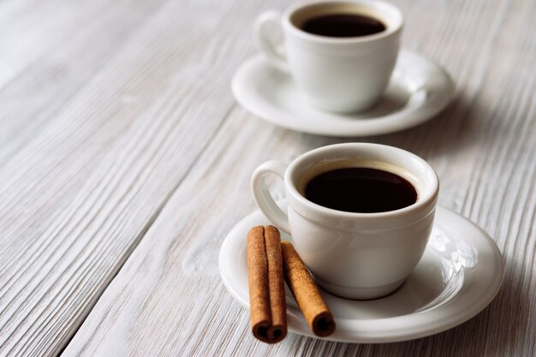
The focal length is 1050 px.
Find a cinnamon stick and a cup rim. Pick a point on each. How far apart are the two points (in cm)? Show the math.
Cinnamon stick: pixel (266, 284), depth ≈ 43.9 cm
Cup rim: pixel (337, 213), depth ≈ 43.1 cm
Difference in the image plane ≈ 4.2 cm
Depth difference = 43.9 − 43.1 = 0.8 cm
Total distance = √(difference in the image plane² + depth difference²) = √(4.2² + 0.8²) = 4.3 cm
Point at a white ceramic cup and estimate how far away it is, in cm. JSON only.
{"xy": [352, 234], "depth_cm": 43.3}
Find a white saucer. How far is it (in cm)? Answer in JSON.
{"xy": [407, 308], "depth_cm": 45.1}
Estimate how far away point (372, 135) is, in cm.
60.9
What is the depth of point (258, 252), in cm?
45.8
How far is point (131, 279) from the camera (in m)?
0.491
